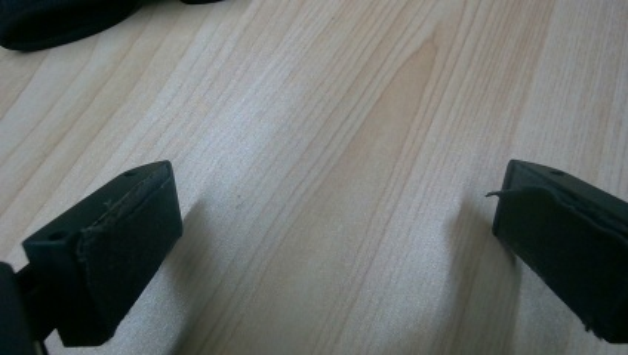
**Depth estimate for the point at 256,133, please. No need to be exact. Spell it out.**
Eleven centimetres

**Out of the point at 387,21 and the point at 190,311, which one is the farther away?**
The point at 387,21

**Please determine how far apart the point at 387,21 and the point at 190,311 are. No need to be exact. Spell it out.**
Twelve centimetres

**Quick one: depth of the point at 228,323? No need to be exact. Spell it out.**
Eight centimetres

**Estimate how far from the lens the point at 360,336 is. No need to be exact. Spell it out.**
Eight centimetres

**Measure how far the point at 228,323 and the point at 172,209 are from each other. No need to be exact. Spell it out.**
Three centimetres

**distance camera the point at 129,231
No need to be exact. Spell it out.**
Six centimetres

